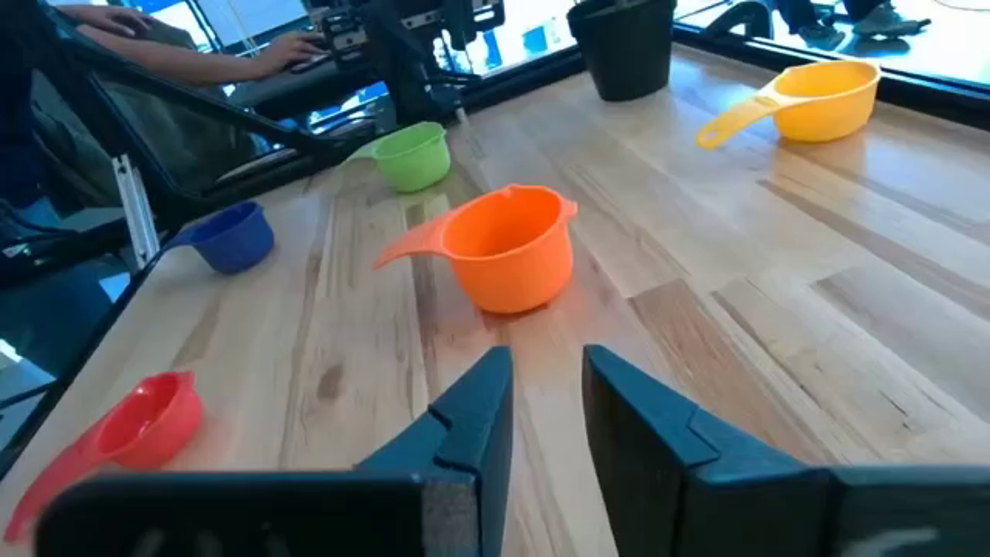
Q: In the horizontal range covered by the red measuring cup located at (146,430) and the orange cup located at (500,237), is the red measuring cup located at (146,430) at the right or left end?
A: Left.
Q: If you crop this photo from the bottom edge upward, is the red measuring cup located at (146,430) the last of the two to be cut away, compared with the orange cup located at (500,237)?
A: No.
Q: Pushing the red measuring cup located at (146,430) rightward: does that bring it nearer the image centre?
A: Yes.
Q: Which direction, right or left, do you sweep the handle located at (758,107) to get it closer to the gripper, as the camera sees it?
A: Left.
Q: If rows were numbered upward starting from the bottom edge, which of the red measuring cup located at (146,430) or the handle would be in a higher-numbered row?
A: The handle.
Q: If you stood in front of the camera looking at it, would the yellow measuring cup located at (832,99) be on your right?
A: No.
